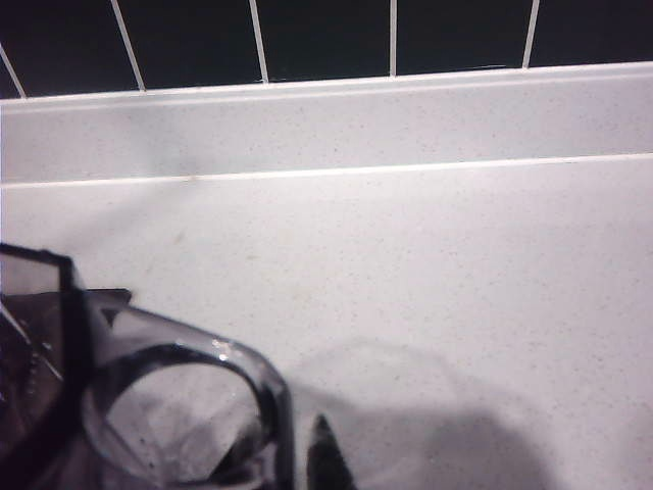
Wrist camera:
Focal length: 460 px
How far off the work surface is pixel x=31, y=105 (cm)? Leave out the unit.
5
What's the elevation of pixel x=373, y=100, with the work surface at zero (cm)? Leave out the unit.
5
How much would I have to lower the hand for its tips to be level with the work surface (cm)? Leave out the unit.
7
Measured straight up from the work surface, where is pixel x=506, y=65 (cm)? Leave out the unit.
6
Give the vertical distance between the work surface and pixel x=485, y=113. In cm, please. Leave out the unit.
3
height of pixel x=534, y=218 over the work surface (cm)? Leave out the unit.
0
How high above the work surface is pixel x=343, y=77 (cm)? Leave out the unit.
6
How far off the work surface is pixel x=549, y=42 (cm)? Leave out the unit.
7
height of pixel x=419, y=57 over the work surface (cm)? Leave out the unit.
7
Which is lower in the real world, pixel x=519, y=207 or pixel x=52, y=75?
pixel x=519, y=207
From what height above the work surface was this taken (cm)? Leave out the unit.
15
